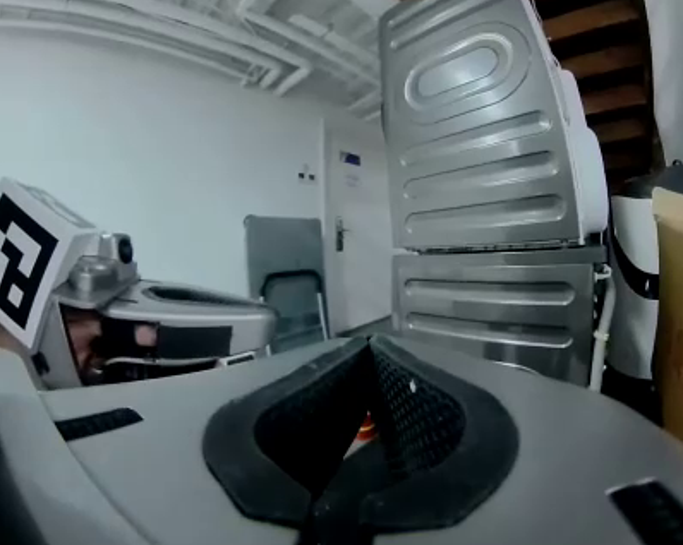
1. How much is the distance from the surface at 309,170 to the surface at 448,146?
1824 millimeters
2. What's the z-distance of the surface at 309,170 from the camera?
2175 millimeters
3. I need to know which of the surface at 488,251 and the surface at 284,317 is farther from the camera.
the surface at 284,317
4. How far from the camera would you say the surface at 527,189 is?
436 millimeters
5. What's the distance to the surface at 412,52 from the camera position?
553 millimeters
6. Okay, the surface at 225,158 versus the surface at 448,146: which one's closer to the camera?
the surface at 448,146
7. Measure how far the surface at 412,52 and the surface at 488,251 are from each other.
604 millimeters
